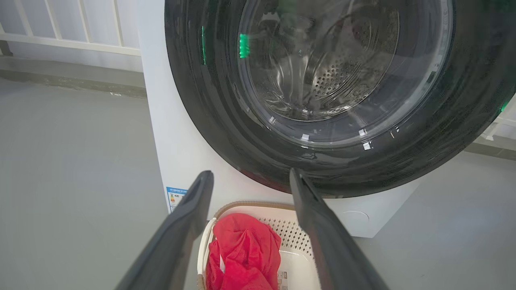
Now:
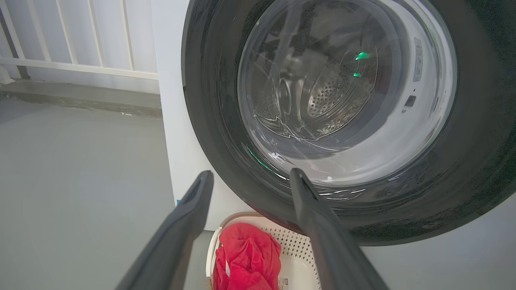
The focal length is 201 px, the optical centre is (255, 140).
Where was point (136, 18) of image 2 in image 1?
out of view
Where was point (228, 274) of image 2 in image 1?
[222, 269]
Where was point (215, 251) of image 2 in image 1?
[208, 245]
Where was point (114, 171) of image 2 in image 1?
[101, 154]
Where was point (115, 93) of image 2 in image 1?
[104, 71]
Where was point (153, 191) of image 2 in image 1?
[143, 176]
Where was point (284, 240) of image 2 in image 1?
[283, 231]
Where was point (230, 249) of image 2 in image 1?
[225, 242]
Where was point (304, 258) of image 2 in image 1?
[305, 250]
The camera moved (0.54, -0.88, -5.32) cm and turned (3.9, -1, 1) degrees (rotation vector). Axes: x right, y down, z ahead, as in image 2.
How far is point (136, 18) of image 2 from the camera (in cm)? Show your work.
Same point in image 1: out of view, so can't triangulate
Depth ≈ 94.8 cm
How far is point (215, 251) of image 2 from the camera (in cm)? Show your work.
Same point in image 1: (208, 245)
Lens distortion: small
Without the rotation = (208, 245) rotated by (-3.9, 1, -1) degrees = (212, 263)
Parallax in y = 263 - 251 = 12 px
Pixels from centre = 263 - 140 = 123 px
Depth = (focal length × move down - pixels from centre × move ahead) / parallax = (201 × (-0.88) - 123 × (-5.32)) / 12 = (-176.88 - (-654.36)) / 12 = 477.48 / 12 = 39.8 cm
